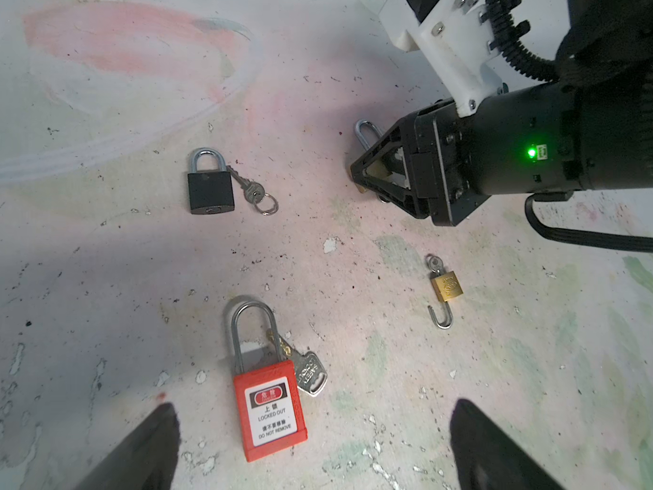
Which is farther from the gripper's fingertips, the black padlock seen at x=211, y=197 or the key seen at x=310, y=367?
the black padlock
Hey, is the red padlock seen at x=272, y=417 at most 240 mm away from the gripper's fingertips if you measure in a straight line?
yes
